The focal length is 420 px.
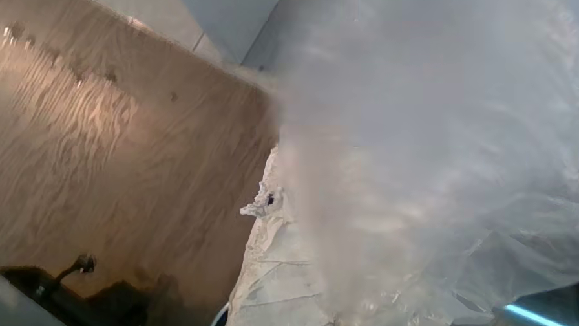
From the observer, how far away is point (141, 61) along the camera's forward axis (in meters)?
0.847

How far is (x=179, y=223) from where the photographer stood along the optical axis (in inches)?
31.13

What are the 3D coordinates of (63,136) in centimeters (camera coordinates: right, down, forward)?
(-46.5, -5.3, 84.4)

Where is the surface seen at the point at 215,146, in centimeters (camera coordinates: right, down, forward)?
(-14.4, -3.1, 80.4)

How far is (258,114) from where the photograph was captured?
0.803 meters

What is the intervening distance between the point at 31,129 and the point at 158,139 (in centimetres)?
28.3

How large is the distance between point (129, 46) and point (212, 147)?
282 mm

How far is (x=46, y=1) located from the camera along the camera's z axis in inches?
35.13

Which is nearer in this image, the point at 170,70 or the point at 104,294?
the point at 104,294

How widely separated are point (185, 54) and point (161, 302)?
1.594 feet

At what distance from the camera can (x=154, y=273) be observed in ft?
2.567

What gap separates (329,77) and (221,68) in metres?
0.216

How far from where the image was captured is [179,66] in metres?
0.836

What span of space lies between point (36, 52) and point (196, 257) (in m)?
0.560

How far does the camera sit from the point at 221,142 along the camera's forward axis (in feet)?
2.635

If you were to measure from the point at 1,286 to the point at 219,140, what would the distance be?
0.419 m

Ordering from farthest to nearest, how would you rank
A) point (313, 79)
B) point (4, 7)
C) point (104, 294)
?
point (4, 7) → point (313, 79) → point (104, 294)

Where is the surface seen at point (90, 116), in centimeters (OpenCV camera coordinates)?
(-40.9, -9.4, 84.3)

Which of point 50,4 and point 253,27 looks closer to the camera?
point 253,27

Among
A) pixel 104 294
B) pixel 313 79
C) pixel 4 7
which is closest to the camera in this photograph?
pixel 104 294

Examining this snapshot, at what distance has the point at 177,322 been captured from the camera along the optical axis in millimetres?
764

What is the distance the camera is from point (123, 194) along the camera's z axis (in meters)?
0.812
